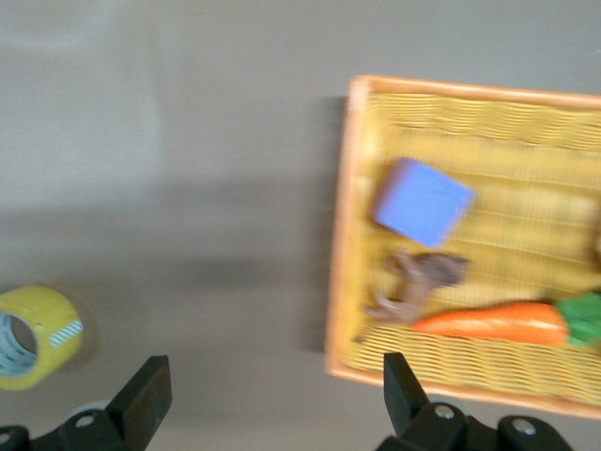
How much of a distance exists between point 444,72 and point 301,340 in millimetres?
327

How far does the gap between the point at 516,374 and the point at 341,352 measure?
18.1 centimetres

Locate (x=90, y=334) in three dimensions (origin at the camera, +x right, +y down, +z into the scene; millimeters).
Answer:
(-262, 133, 445)

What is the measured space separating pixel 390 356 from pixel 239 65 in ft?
1.121

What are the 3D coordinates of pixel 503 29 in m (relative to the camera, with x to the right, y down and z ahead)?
(0.199, -0.195, 0.356)

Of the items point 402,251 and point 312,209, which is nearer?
point 402,251

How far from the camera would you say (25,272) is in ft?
1.443

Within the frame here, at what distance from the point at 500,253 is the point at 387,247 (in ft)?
0.393

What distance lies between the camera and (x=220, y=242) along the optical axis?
1.356 ft

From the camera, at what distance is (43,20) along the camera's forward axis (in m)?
0.393

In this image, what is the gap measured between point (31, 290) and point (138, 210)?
0.161 metres

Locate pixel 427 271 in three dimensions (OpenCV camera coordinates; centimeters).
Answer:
(12.6, 4.5, 36.6)

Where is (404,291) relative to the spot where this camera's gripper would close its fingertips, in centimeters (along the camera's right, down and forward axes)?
(11.6, 0.7, 21.2)

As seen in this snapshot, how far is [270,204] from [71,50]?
277 millimetres

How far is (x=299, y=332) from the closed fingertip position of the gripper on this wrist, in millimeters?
264

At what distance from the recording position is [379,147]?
1.200 feet

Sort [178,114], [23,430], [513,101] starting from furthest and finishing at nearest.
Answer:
[178,114] → [513,101] → [23,430]

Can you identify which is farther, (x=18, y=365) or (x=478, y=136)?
(x=18, y=365)

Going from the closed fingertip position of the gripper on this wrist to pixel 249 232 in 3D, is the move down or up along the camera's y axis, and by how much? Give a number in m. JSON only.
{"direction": "up", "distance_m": 0.054}

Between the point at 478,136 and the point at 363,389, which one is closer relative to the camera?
the point at 478,136

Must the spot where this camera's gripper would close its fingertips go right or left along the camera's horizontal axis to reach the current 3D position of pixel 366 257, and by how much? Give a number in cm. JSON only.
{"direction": "right", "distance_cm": 7.9}

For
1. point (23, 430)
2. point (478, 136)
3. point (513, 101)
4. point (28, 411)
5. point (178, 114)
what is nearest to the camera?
point (23, 430)

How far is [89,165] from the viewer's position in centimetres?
41.3

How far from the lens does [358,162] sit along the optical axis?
0.317 metres

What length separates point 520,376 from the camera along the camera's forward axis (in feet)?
1.188

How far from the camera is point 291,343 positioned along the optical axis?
0.423m

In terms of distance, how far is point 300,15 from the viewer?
1.212 ft
